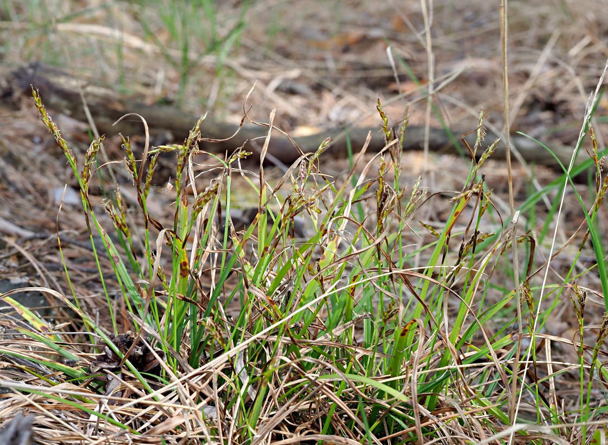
How far does the camera sit from the dead wood stick?
71.4 centimeters.

